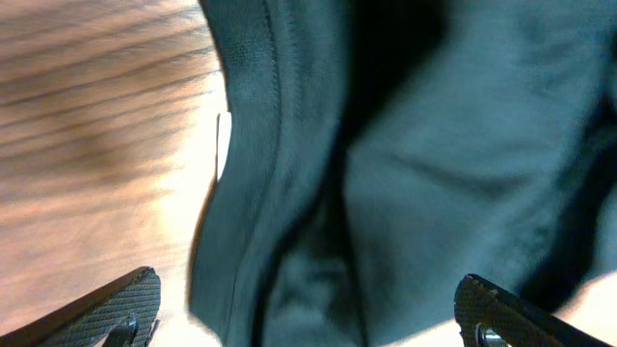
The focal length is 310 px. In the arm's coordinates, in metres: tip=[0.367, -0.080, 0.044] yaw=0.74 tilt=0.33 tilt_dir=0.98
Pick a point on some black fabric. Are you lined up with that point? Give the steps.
Black fabric: at (415, 105)
Spot straight below the gripper: (271, 209)
Error right in the image: about 0.067 m
Error up in the image: about 0.043 m
Image right, in the arm's axes = (cos(yaw), sin(yaw)) = (cos(0.74), sin(0.74)) = (0.738, 0.674)
Image up, in the arm's axes = (-sin(yaw), cos(yaw)) = (-0.674, 0.738)
Move = error right * image right + error up * image up = 0.067 * (0.738, 0.674) + 0.043 * (-0.674, 0.738) = (0.020, 0.077) m
Goal = tip + move = (0.367, -0.080) + (0.020, 0.077) = (0.387, -0.003) m
Length of the move = sqrt(0.020^2 + 0.077^2) = 0.080 m
Lined up (within 0.02 m)? 0.080 >= 0.02, so no
